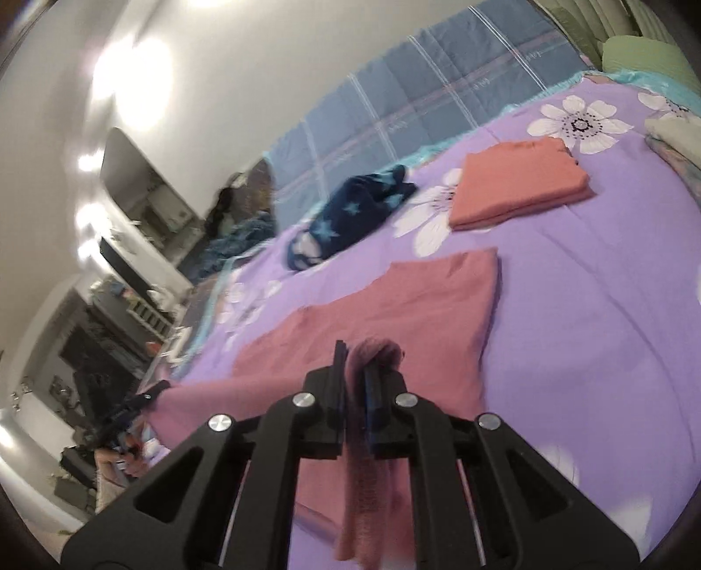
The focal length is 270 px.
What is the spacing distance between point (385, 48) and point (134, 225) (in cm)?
324.6

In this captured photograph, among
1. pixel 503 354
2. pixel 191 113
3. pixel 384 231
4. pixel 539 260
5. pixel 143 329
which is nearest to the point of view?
pixel 503 354

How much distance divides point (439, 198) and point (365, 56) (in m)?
1.035

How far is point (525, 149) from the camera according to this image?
0.360 metres

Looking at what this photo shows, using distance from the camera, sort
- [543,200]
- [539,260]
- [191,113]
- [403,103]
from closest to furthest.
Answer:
1. [539,260]
2. [543,200]
3. [403,103]
4. [191,113]

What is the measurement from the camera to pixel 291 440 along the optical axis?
60 millimetres

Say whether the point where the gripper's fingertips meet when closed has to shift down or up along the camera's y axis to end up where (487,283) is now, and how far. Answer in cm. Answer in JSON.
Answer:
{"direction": "up", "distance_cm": 3.2}

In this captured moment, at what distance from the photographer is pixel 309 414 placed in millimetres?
73

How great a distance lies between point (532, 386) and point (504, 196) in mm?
222

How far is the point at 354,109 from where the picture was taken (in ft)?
3.060

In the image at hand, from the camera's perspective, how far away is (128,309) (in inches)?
130.24

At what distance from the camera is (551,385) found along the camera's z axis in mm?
133

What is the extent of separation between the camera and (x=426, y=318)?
259 mm

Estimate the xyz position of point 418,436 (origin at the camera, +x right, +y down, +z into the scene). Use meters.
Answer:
(0.018, 0.042, 0.061)

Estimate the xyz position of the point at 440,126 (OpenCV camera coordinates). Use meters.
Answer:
(0.304, -0.521, 0.787)

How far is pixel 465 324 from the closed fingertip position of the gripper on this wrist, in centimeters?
12.9

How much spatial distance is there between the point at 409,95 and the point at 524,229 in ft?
2.769

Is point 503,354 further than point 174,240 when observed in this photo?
No

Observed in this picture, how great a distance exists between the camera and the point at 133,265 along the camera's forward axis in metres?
2.822

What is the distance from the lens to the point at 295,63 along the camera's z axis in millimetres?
1017

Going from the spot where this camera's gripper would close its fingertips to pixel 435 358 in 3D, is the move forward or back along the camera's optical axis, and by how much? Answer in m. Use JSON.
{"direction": "forward", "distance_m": 0.086}

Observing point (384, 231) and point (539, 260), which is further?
point (384, 231)

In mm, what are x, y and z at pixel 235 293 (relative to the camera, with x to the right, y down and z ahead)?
(-411, 53, 889)

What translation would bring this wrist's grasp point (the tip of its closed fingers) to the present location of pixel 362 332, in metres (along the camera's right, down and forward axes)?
(0.011, 0.027, 0.181)

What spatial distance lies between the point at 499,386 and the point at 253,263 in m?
0.888

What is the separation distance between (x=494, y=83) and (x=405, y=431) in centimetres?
104.0

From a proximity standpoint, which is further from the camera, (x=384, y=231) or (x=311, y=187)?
(x=311, y=187)
